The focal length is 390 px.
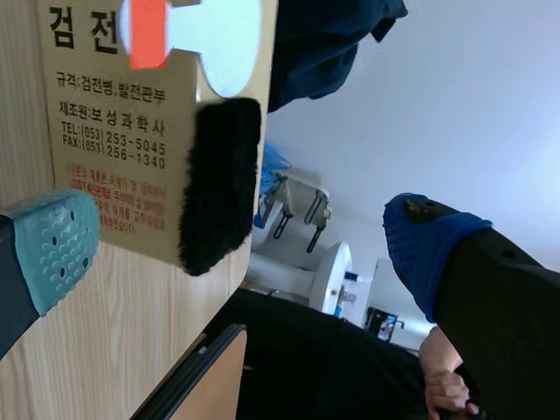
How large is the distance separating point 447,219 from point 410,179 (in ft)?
6.258

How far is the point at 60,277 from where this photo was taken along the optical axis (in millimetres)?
96

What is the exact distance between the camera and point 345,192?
2.250 m

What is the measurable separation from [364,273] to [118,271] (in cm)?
225.5

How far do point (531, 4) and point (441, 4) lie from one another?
21.3 cm

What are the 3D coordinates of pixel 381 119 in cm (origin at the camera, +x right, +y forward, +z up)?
(40.6, 156.0, 36.3)

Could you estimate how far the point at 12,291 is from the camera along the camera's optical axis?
0.267 feet

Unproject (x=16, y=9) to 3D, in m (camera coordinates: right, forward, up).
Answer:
(-0.140, 0.201, 0.106)

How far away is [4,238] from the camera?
77 mm

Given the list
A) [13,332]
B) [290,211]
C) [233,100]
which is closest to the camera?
[13,332]

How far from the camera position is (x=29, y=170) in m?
0.232

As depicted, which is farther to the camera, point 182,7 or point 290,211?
point 290,211

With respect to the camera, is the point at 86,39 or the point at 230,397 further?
the point at 230,397

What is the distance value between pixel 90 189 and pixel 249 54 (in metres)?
0.125

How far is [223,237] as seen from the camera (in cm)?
23.6

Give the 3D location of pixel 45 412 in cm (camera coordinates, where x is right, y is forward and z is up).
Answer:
(-17.6, 29.4, -15.2)

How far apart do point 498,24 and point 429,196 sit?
41.37 inches

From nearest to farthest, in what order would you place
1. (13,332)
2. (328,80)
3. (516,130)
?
(13,332), (328,80), (516,130)

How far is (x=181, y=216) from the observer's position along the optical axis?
8.35 inches

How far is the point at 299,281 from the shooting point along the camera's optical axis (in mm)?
2393

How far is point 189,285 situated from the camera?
46.2 cm

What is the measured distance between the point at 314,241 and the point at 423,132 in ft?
3.876

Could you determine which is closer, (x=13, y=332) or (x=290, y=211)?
(x=13, y=332)
